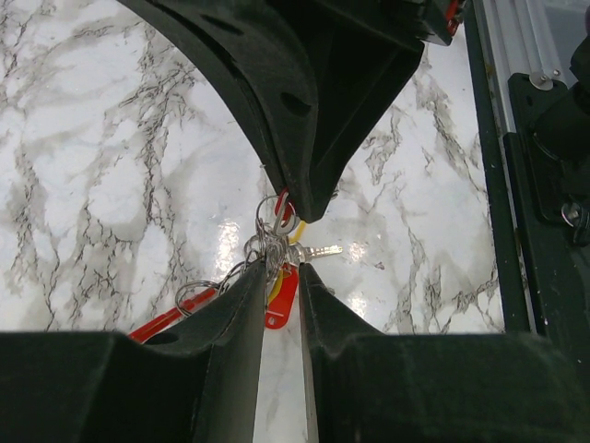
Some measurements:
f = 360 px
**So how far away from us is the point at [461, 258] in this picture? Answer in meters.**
around 0.32 meters

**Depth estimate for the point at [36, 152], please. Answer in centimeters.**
around 30 centimeters

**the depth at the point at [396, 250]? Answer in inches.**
around 12 inches

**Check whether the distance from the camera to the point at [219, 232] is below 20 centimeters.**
no

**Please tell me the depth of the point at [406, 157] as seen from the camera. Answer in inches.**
around 14 inches

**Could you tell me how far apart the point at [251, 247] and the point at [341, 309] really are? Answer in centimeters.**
around 20 centimeters

